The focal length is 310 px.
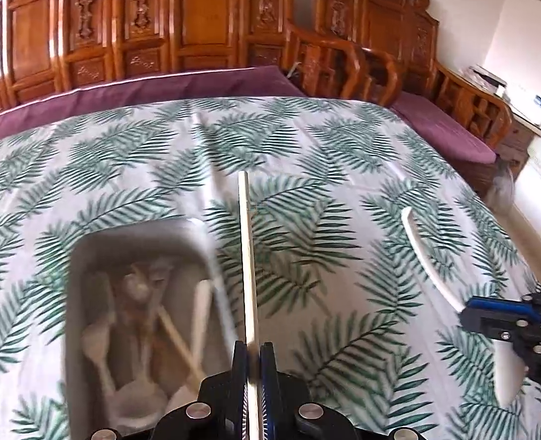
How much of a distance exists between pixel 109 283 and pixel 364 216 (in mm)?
309

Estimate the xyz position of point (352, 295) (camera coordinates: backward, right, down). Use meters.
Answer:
(-0.293, 0.083, 0.074)

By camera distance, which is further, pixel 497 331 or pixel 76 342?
pixel 76 342

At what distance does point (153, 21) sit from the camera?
93.9 centimetres

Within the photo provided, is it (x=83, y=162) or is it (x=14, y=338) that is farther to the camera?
(x=83, y=162)

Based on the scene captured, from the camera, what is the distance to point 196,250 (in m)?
0.278

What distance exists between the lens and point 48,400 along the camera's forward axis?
168 millimetres

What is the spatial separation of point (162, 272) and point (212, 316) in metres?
0.066

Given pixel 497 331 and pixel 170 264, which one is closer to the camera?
pixel 497 331

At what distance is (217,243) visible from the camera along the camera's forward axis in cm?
31.5

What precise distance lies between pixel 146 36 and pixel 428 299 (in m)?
1.226

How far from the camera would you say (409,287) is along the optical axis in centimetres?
31.2

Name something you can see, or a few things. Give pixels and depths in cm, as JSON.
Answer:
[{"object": "box", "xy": [76, 285], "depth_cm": 21.0}, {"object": "carved bench", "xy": [175, 22], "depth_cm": 96.9}, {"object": "tablecloth", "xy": [7, 246], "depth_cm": 27.0}]

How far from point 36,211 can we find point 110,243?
180 millimetres

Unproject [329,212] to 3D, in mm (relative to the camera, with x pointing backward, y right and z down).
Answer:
(-379, 74, -11)

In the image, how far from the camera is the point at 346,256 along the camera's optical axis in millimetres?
329

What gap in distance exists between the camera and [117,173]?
384mm

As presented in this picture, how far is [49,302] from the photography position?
0.233 meters
